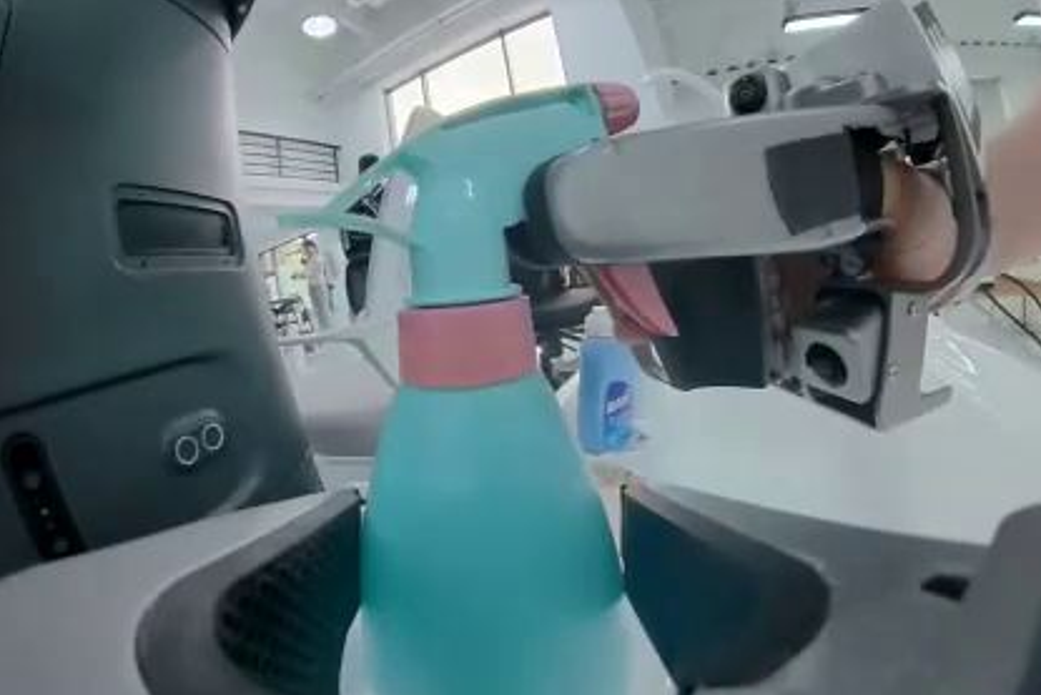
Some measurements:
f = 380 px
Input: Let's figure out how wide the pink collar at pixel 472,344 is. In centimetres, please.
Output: To grasp the pink collar at pixel 472,344, the gripper must open about 2.1 cm.
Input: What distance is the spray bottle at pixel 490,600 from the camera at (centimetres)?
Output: The spray bottle at pixel 490,600 has a depth from the camera of 8.3 cm.
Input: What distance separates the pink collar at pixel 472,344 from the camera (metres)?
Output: From where the picture was taken, the pink collar at pixel 472,344 is about 0.096 m away.
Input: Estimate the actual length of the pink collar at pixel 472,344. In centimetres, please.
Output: From one end to the other, the pink collar at pixel 472,344 is roughly 3.6 cm.
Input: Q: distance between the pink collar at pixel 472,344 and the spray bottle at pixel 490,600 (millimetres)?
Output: The 3D distance between the pink collar at pixel 472,344 and the spray bottle at pixel 490,600 comes to 67 mm.
